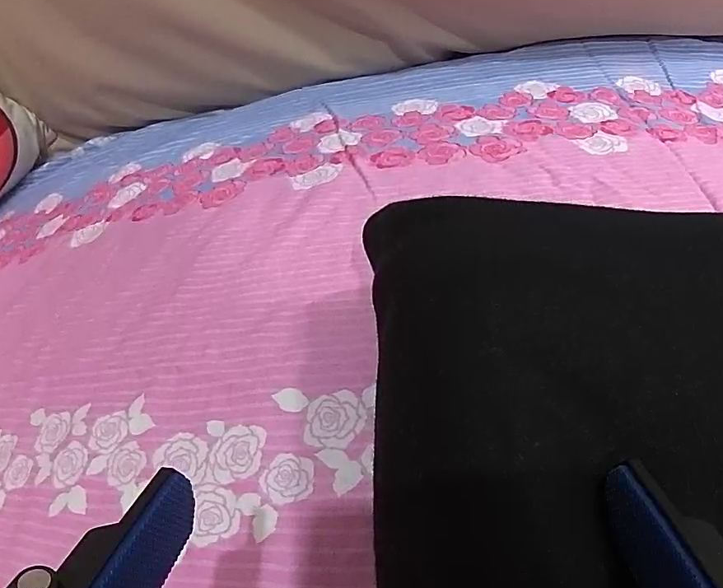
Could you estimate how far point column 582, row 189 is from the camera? 10.1 inches
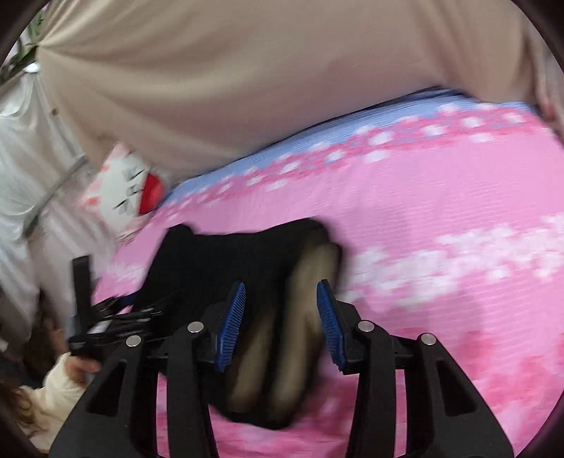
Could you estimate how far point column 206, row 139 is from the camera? 22.2 inches
